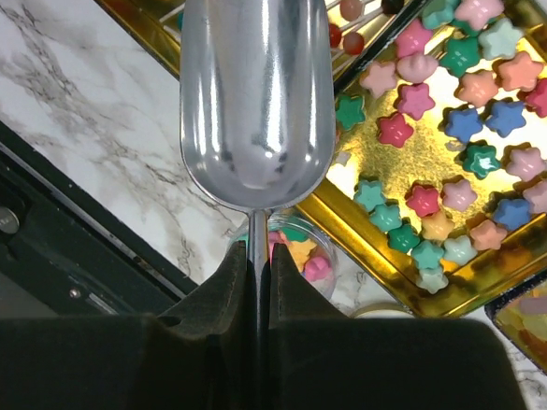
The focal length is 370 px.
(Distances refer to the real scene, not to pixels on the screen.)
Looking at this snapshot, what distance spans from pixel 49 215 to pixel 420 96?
1.156 ft

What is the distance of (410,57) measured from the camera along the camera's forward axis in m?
0.23

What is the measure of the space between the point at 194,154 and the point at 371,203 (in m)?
0.17

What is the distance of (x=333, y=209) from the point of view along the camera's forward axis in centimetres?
29.2

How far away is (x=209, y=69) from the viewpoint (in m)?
0.12

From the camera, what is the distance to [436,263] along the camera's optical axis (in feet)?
0.91

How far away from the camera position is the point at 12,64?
306mm

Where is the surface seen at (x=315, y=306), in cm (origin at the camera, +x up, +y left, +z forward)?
(-2.3, -0.9, 8.3)

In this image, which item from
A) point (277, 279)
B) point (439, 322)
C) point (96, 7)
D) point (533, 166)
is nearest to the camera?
point (439, 322)

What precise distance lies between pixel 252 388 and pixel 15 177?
1.222 ft

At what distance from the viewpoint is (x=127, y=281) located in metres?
0.38

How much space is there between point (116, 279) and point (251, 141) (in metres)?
0.32

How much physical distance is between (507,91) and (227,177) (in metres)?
0.20

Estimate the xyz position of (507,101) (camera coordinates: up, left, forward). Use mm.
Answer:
(67, -150, 231)

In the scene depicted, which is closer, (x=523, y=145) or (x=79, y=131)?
(x=523, y=145)

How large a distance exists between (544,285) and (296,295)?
274mm

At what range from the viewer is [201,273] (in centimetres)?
35.3

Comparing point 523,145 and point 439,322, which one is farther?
point 523,145

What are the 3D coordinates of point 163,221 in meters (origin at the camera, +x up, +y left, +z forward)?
(-0.015, 0.101, 0.338)

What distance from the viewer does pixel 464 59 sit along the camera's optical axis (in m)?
0.22

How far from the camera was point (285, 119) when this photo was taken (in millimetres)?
118

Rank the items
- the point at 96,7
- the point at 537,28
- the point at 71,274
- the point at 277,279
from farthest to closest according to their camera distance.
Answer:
the point at 71,274, the point at 96,7, the point at 537,28, the point at 277,279

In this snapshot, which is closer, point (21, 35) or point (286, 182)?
point (286, 182)
